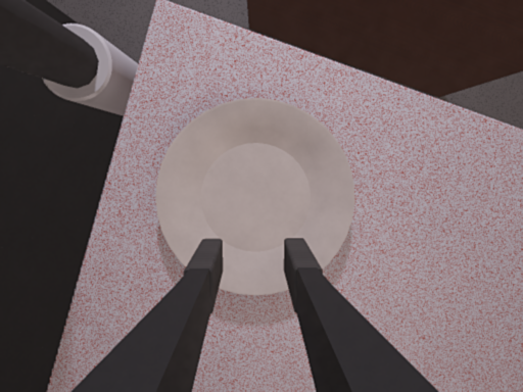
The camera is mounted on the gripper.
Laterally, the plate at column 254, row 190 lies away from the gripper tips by 2 mm to the right.
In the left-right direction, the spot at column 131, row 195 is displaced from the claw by 162 mm to the left.
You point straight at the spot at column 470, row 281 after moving 303 mm to the right and 132 mm down.
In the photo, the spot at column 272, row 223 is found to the right of the gripper.
